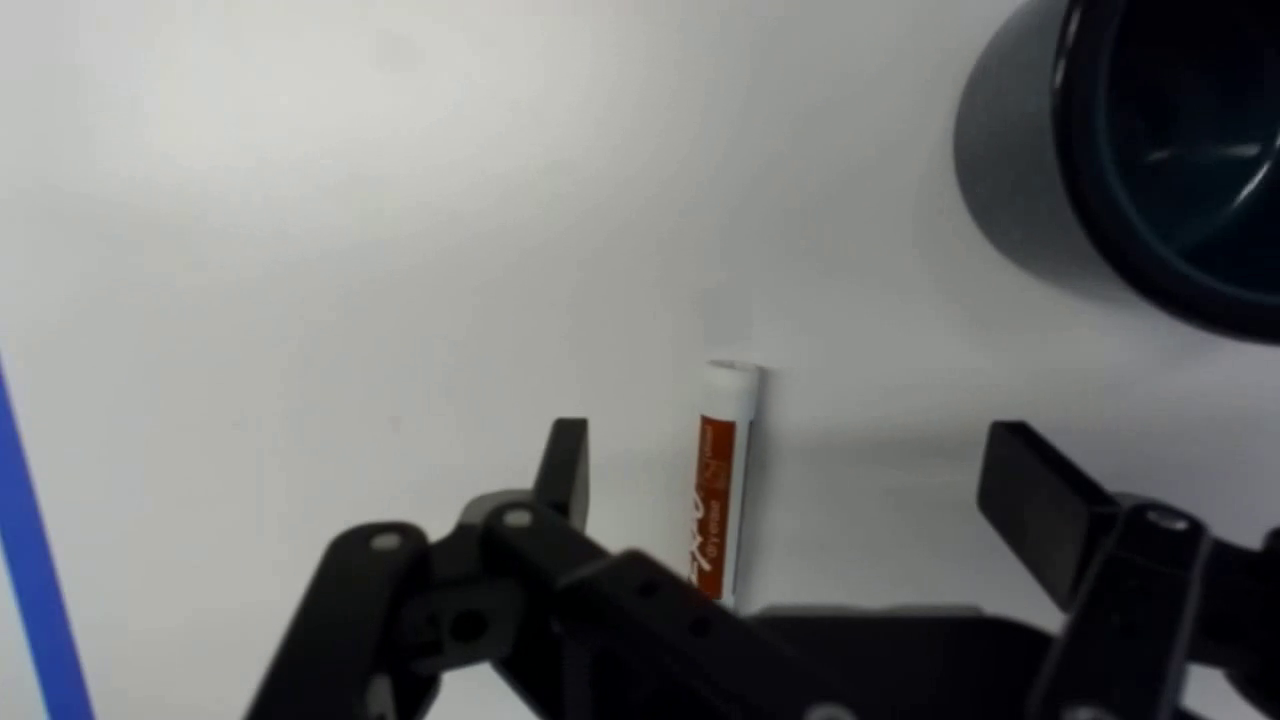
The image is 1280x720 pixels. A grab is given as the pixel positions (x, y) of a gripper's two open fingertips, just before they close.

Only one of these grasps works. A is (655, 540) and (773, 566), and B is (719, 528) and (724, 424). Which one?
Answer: A

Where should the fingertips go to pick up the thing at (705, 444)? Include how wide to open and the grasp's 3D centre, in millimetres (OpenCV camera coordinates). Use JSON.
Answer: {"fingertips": [[667, 472], [777, 482]], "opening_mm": 39, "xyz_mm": [28, 41, 261]}

